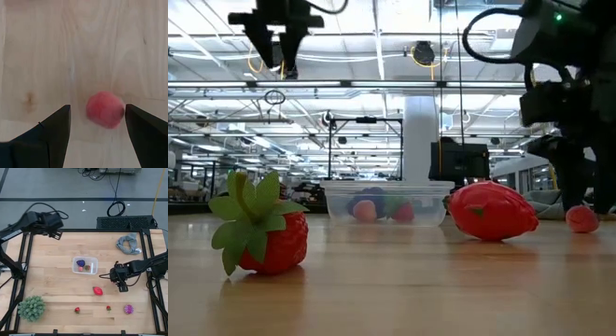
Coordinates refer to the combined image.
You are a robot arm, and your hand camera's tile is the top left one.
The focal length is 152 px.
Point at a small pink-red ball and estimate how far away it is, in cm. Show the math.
Location: (105, 109)
Edge pixels: (88, 100), (122, 117)
Size in pixels = √((122 - 88)² + (117 - 100)²) = 38 px
Real size ≈ 3.1 cm
Depth = focal length · real size / size in pixels = 152 · 3.1 / 38 = 12.4 cm
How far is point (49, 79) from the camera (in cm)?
12.9
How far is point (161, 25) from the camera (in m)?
0.121
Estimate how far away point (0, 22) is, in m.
0.126
